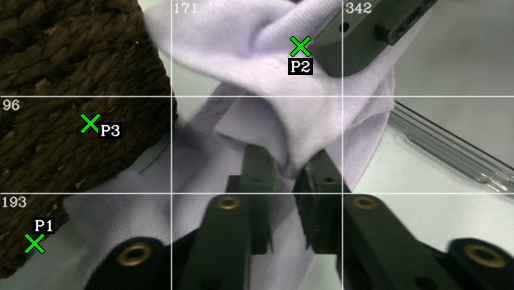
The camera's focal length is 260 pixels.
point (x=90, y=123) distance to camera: 8.6 cm.
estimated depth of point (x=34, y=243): 9.2 cm.
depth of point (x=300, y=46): 8.3 cm.
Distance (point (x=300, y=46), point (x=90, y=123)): 7.3 cm.
